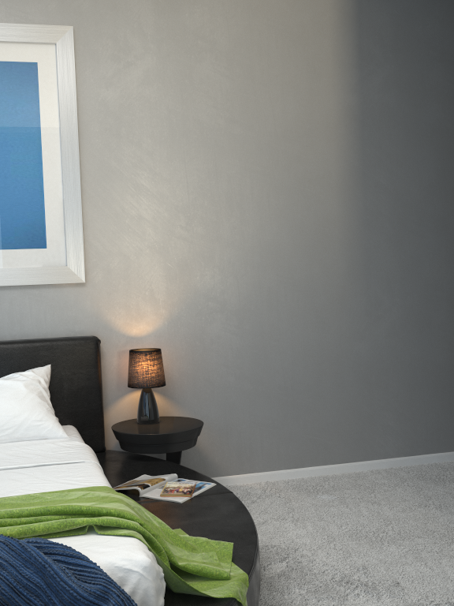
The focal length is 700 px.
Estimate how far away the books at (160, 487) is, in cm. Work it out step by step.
Edges: (114, 489), (216, 483)
Physical size ≈ 45.0 cm
Size in pixels = √((216 - 114)² + (489 - 483)²) = 102 px
Distance = focal length × physical size / size in pixels = 700 × 45.0 / 102 = 308.8 cm
